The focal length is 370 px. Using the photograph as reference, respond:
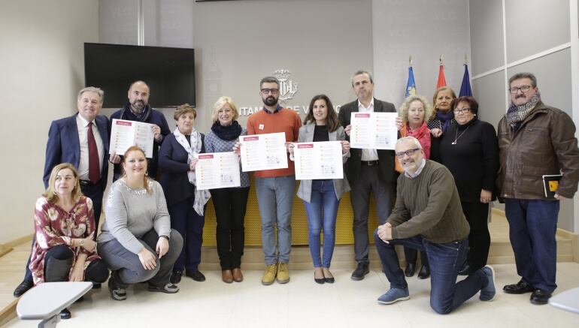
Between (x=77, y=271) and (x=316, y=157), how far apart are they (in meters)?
2.03

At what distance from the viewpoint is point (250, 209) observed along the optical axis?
3701 millimetres

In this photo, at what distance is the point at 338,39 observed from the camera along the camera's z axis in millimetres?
6238

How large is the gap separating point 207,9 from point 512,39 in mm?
4654

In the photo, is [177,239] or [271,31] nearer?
[177,239]

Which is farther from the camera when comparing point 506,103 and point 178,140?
point 506,103

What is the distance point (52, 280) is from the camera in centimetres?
271

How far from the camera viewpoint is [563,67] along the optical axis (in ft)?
13.2

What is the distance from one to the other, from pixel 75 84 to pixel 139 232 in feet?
12.8

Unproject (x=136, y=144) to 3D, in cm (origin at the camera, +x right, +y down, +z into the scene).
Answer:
(-132, -17, 321)

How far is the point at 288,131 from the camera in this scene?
3.31 m

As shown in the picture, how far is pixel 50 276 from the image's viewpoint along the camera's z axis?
8.86ft

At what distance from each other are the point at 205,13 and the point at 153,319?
5.16 meters

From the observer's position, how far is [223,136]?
3311 millimetres

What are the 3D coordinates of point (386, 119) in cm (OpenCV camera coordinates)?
(82, -37, 314)

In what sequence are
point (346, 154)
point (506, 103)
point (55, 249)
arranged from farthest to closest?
1. point (506, 103)
2. point (346, 154)
3. point (55, 249)

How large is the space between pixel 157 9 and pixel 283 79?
8.17 feet

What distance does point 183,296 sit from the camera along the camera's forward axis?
3.08 meters

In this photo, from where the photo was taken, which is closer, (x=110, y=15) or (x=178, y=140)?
(x=178, y=140)

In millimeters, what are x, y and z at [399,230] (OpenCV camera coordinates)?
(772, 464, 2611)

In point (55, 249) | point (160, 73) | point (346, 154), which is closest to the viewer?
point (55, 249)

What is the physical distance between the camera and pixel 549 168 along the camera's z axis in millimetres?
2758

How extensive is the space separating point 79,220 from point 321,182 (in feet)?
6.35
